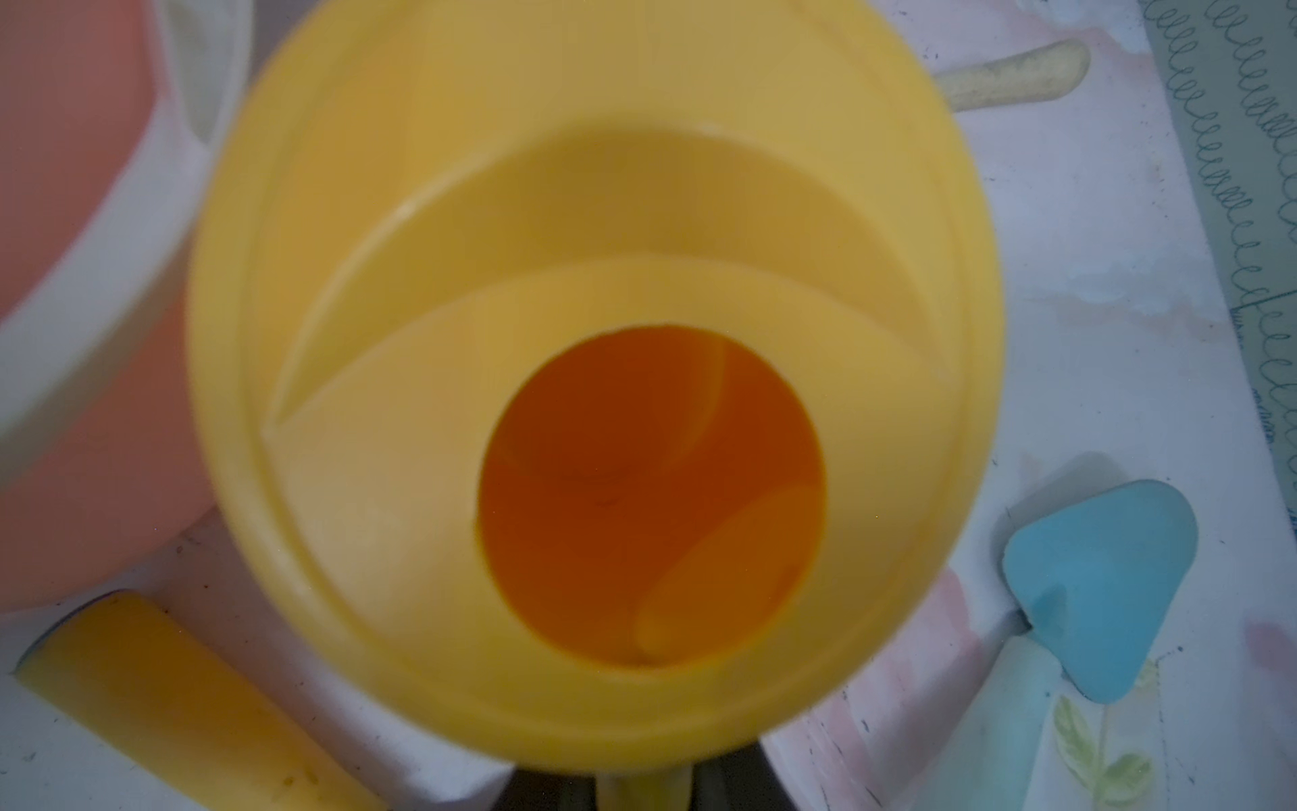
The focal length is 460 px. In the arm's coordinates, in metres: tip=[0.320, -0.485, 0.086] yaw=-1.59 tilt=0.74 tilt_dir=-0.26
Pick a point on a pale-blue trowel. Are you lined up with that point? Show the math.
Pale-blue trowel: at (1096, 564)
Going straight down, the gripper lands at: (597, 595)
Gap right in the image ≈ 0.216 m
Gap up in the image ≈ 0.006 m
Image right, in the arm's axes = (cos(yaw), sin(yaw)) = (cos(-1.59), sin(-1.59)) = (-0.019, -1.000)
Image up, in the arm's axes = (-sin(yaw), cos(yaw)) = (1.000, -0.019)
Move = gap right × image right + gap up × image up = 0.216 × (-0.019, -1.000) + 0.006 × (1.000, -0.019) = (0.002, -0.216) m
Target = tip + move = (0.320, -0.485) + (0.002, -0.216) = (0.322, -0.701) m
Length of the move = √(0.002² + (-0.216)²) = 0.216 m
Lined up (within 0.02 m)? 0.216 ≥ 0.02, so no
